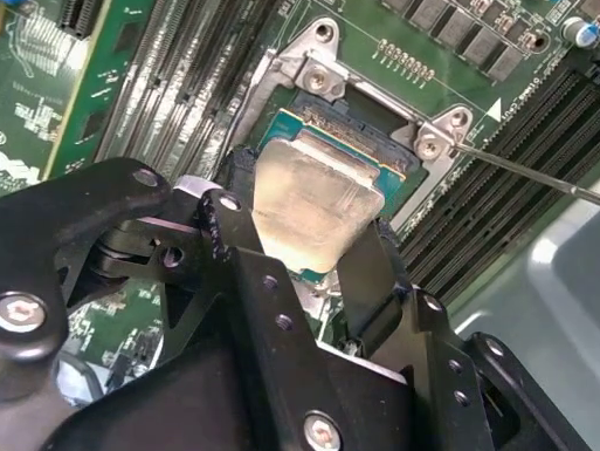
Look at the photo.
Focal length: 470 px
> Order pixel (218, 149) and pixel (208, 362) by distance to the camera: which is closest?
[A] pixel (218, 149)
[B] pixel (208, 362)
[B]
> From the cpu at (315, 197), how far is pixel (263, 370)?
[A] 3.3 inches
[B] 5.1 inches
[A]
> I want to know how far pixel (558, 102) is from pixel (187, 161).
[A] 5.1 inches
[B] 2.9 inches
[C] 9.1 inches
[A]
